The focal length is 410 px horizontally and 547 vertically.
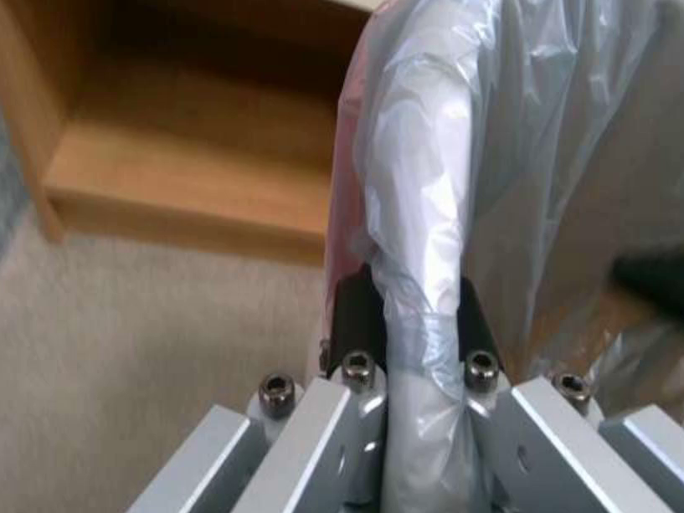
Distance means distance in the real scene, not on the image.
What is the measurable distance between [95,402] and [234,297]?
157mm

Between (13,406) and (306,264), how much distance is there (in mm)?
306

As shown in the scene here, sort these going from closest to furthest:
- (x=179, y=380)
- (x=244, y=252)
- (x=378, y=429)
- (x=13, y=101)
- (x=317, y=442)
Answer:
(x=317, y=442) < (x=378, y=429) < (x=13, y=101) < (x=179, y=380) < (x=244, y=252)

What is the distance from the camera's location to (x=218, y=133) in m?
0.514

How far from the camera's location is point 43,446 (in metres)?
0.372

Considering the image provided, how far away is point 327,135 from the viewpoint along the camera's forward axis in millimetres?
566

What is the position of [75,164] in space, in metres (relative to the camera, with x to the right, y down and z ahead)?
(-0.278, -0.072, 0.438)

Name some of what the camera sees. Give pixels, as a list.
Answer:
- garbage bag (424, 168)

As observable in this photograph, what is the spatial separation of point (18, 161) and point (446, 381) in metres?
0.448

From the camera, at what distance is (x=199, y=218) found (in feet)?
1.502

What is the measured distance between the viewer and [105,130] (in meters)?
0.469

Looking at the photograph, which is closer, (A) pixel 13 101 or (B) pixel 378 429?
(B) pixel 378 429

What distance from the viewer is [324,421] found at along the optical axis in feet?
0.270

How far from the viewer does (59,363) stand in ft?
1.336

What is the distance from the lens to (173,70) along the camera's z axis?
54.7 centimetres

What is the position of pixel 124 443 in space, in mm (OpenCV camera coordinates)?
(-203, 132, 389)

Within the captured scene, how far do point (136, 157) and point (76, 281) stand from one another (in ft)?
0.388

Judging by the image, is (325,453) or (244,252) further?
(244,252)
